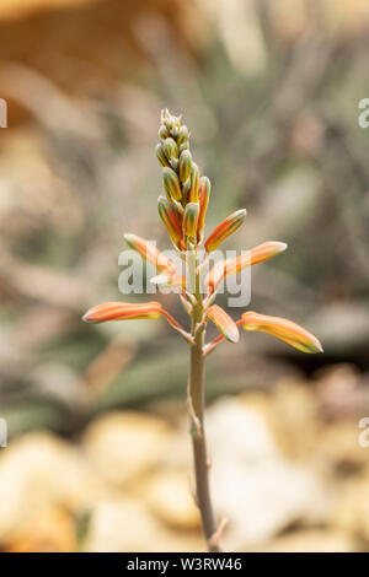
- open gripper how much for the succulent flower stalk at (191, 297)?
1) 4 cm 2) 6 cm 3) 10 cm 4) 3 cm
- 2)
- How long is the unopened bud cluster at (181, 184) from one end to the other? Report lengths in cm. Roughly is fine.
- 4 cm
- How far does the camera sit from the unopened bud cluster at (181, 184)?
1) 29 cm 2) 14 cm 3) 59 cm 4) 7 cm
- 1)
